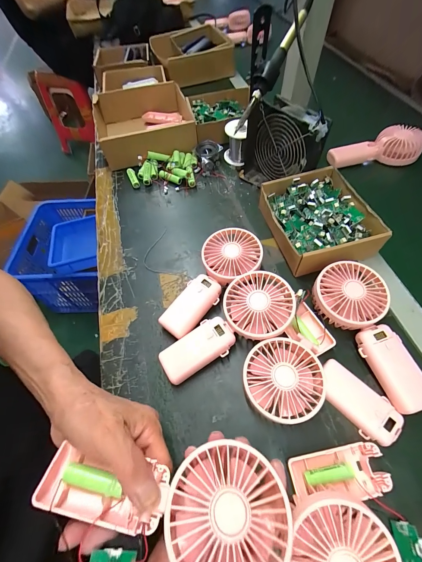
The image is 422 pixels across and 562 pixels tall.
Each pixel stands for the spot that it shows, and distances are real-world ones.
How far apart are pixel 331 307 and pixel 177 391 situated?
0.221m

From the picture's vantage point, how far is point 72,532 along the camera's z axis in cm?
18.1

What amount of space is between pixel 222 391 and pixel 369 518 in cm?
16.7

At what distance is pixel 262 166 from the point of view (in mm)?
483

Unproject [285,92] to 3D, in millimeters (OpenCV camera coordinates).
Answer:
(134, -340, 455)

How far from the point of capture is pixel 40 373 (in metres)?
0.240

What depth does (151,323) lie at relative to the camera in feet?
1.188

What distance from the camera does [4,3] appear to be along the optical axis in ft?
3.582

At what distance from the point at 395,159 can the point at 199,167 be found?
1.280 ft

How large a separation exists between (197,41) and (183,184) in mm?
501

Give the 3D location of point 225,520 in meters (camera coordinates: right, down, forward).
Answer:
(0.010, 0.164, 0.173)

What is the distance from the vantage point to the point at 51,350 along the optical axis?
256 millimetres

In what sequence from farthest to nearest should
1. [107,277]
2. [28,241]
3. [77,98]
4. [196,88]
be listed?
[77,98] → [28,241] → [196,88] → [107,277]

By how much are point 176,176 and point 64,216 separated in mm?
821

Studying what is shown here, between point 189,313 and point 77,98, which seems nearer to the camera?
point 189,313

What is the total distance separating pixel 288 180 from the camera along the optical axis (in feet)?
1.399

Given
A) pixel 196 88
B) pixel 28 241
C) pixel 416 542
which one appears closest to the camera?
pixel 416 542

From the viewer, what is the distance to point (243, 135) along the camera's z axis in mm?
489

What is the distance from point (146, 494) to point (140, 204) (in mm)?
442

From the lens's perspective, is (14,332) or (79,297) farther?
(79,297)

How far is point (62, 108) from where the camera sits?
5.324ft

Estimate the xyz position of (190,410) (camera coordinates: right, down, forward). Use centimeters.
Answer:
(-2.4, 15.7, 30.5)

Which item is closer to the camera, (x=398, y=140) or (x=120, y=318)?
(x=120, y=318)
